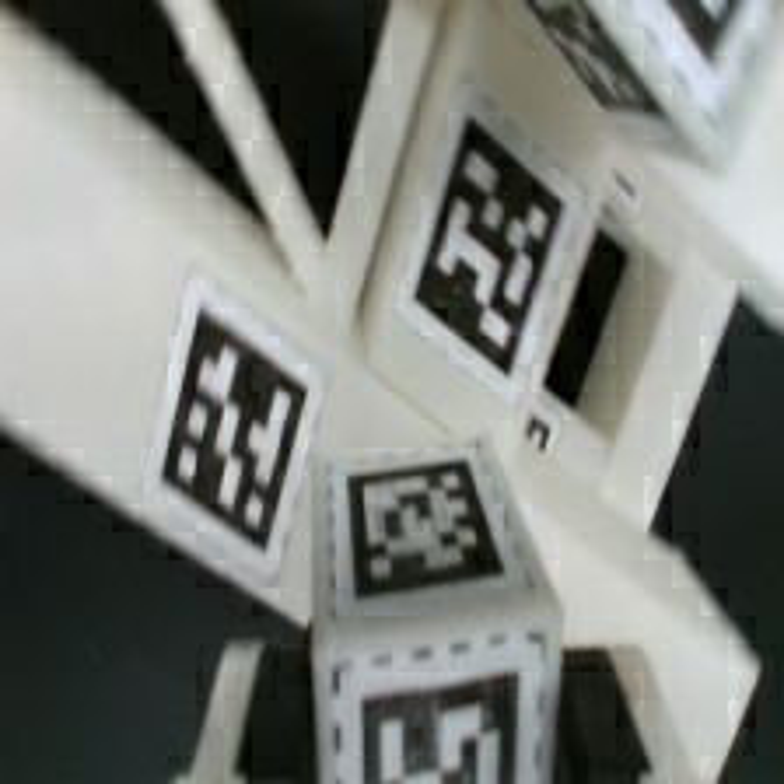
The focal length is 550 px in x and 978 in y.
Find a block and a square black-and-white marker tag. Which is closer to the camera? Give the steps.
Block: at (691, 71), depth ≈ 6.6 cm
Square black-and-white marker tag: at (239, 404), depth ≈ 9.8 cm
Compare the depths: 6.6 < 9.8
Closer: block
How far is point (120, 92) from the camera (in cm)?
18.1
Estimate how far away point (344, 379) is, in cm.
9.9
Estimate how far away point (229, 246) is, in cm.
9.6
